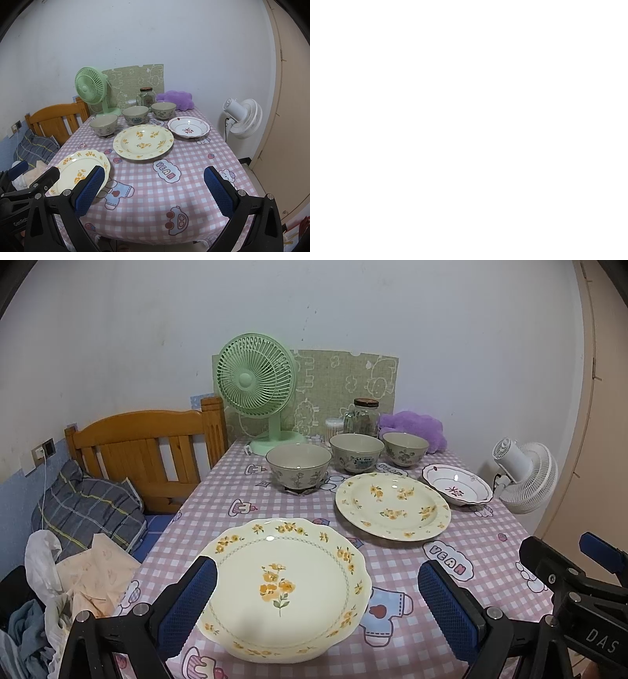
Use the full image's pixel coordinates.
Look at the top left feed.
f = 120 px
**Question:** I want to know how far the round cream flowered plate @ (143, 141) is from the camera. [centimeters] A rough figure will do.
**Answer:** Depth: 44cm.

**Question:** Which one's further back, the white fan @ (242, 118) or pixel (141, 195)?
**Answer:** The white fan @ (242, 118) is farther.

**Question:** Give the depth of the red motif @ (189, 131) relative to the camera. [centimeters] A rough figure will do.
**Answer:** It's 48cm away.

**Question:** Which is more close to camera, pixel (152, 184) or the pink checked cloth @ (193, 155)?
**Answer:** That's pixel (152, 184).

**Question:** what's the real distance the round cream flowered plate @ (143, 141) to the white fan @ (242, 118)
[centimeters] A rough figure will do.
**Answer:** Around 63cm.

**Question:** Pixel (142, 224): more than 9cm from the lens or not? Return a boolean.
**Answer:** True

